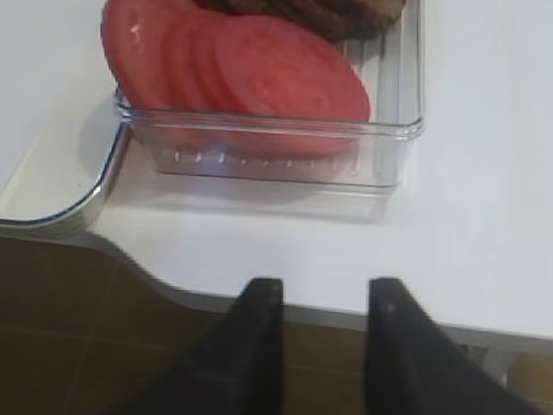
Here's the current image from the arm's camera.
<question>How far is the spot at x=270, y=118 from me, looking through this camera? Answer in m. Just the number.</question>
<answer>0.25</answer>
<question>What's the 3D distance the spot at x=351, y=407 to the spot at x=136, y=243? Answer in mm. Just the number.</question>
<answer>764</answer>
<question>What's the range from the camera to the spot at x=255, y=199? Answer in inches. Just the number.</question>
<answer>11</answer>
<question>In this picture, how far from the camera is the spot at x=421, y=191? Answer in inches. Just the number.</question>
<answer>11</answer>
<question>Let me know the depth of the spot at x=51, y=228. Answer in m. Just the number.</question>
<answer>0.27</answer>
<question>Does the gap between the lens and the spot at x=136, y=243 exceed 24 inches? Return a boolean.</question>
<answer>false</answer>
